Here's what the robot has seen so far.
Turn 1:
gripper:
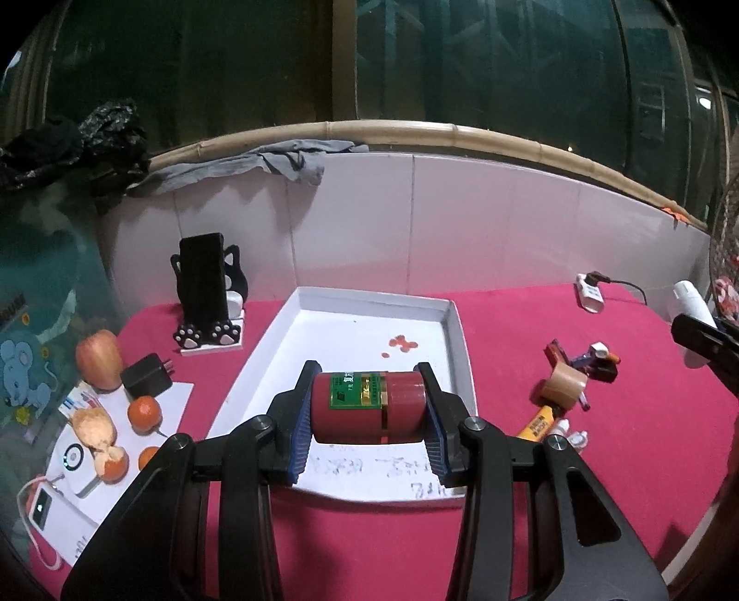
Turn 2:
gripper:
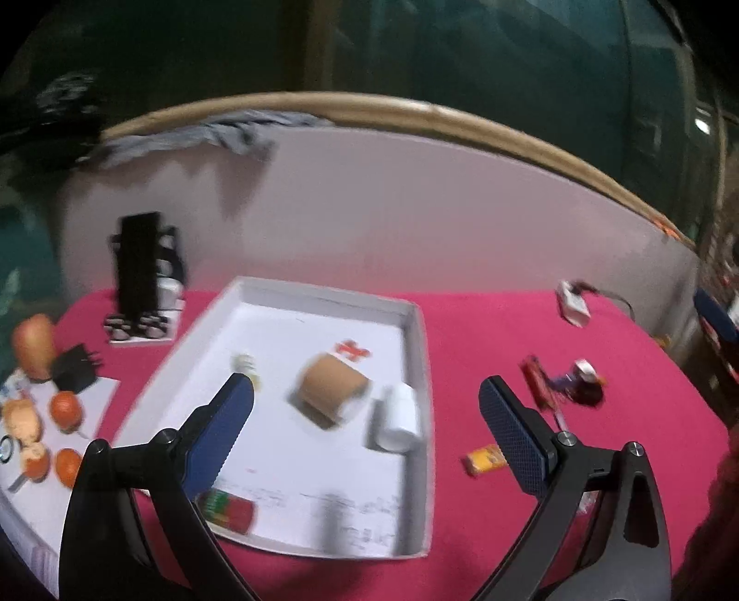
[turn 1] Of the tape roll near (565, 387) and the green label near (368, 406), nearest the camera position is the green label.
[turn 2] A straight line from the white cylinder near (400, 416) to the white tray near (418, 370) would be 2.8 inches long.
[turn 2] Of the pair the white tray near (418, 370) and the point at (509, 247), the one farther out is the point at (509, 247).
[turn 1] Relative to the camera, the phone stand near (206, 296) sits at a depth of 14.4 inches.
